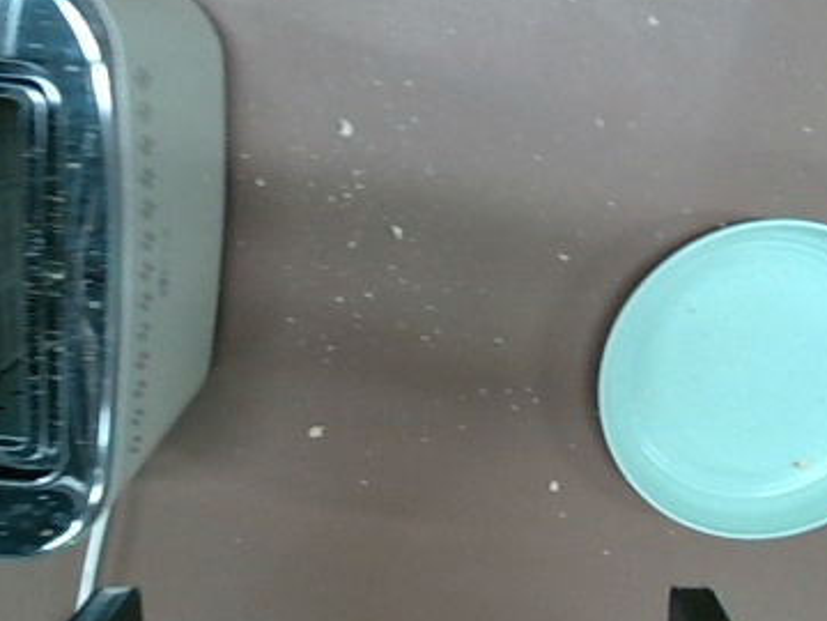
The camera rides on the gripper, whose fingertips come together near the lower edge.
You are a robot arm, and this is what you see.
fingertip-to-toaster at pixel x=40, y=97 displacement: 0.14 meters left, 0.11 meters up, 0.16 meters forward
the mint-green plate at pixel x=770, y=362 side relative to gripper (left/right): right
